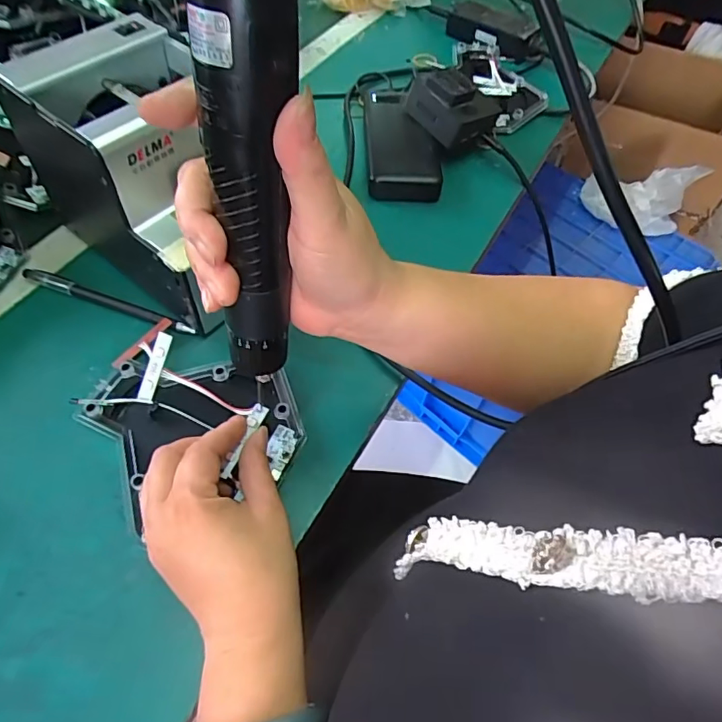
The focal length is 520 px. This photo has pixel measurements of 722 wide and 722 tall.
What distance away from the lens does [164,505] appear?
0.913 feet

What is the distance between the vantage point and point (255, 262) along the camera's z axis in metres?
0.247

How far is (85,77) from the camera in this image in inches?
15.22

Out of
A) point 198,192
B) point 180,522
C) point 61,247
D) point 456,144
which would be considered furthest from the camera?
point 456,144

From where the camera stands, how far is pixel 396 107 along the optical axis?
0.579 m

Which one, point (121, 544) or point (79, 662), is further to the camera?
point (121, 544)

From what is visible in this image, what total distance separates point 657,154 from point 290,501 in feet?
4.517

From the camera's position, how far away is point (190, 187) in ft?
0.793

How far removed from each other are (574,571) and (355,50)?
0.726 meters

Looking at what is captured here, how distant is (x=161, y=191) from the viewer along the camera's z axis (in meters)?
0.385

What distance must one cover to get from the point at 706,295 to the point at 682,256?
3.232ft

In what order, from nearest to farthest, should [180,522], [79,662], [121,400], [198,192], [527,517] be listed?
1. [527,517]
2. [198,192]
3. [180,522]
4. [79,662]
5. [121,400]

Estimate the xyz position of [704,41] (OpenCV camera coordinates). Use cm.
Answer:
(100.5, -93.5, 153.0)

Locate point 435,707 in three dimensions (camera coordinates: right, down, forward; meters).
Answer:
(0.023, 0.109, 0.165)

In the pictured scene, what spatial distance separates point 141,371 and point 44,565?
0.143 m

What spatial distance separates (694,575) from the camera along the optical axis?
14.8 centimetres

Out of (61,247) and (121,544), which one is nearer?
(121,544)

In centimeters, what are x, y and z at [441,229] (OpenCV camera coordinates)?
(8.7, -14.2, 56.6)

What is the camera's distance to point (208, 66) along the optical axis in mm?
188

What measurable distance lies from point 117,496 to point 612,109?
4.338 ft

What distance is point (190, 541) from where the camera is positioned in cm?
27.0

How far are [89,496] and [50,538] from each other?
0.107 ft

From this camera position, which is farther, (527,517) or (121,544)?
(121,544)
